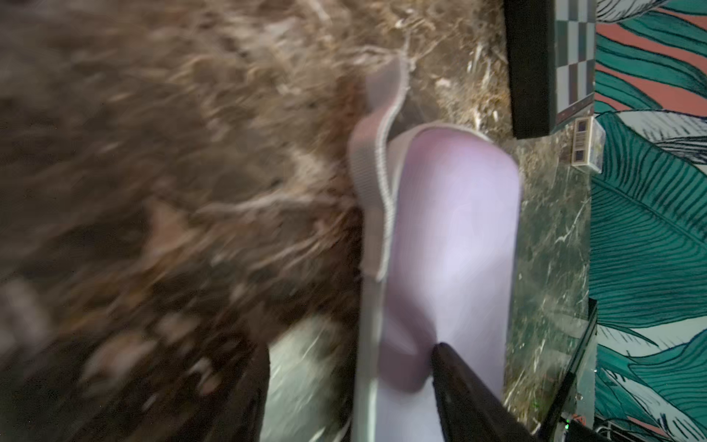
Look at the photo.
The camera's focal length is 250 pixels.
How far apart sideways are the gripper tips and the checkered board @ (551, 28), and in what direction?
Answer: Right 6.2in.
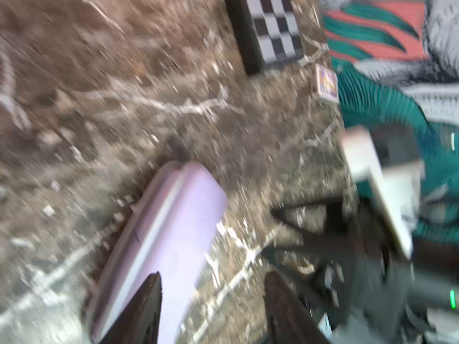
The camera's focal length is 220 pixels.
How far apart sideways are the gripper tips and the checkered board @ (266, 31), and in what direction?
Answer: Right 3.6in.
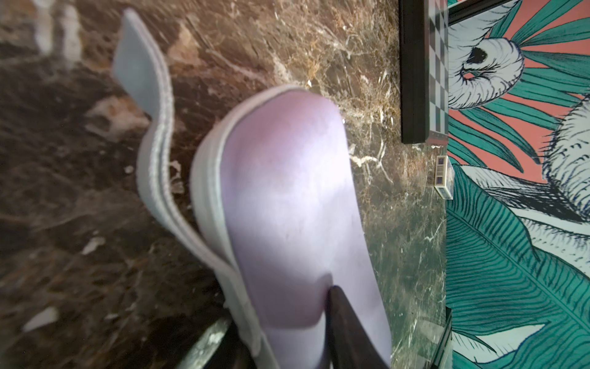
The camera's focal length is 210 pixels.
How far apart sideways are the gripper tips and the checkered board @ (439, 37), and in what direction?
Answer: Right 8.4in.
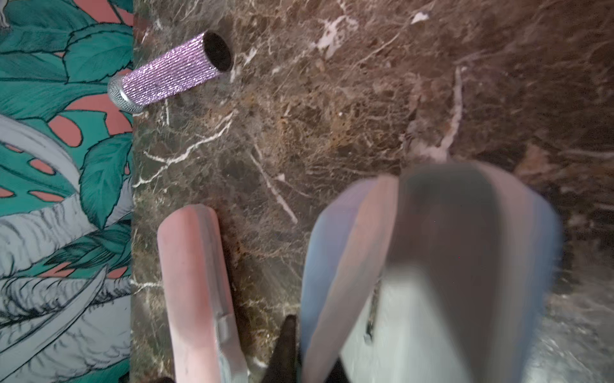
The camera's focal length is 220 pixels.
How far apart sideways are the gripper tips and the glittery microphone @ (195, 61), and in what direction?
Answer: Left 4.4in.
